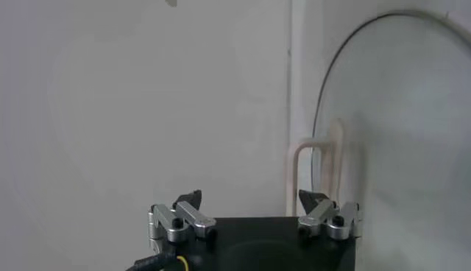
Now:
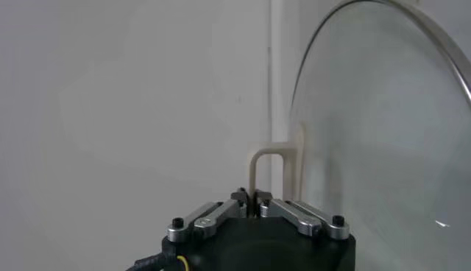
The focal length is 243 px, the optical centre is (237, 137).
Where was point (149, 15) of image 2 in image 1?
[175, 18]
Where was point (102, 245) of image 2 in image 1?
[126, 237]
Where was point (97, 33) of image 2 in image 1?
[126, 36]
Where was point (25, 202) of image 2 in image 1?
[57, 193]
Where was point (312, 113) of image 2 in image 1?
[337, 113]
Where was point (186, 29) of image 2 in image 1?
[210, 32]
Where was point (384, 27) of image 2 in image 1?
[414, 36]
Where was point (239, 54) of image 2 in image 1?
[260, 56]
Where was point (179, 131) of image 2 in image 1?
[200, 129]
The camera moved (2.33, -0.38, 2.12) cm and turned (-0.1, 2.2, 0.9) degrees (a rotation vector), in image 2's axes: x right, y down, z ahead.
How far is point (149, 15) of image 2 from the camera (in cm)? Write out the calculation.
Same point in image 1: (175, 18)
Lens distortion: small
Without the rotation = (175, 18) rotated by (0.1, -2.2, -0.9) degrees = (163, 17)
Parallax in x = 163 - 149 = 14 px
Pixels from centre = 163 - 237 = -74 px
Depth = (focal length × move right - pixels from centre × move ahead) / parallax = (243 × 2.33 - (-74) × 2.12) / 14 = (566.19 - (-156.88)) / 14 = 723.07 / 14 = 51.6 cm
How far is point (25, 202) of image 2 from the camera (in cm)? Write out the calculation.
Same point in image 1: (57, 193)
Lens distortion: small
Without the rotation = (57, 193) rotated by (0.1, -2.2, -0.9) degrees = (43, 197)
Parallax in x = 43 - 25 = 18 px
Pixels from centre = 43 - 237 = -194 px
Depth = (focal length × move right - pixels from centre × move ahead) / parallax = (243 × 2.33 - (-194) × 2.12) / 18 = (566.19 - (-411.28)) / 18 = 977.47 / 18 = 54.3 cm
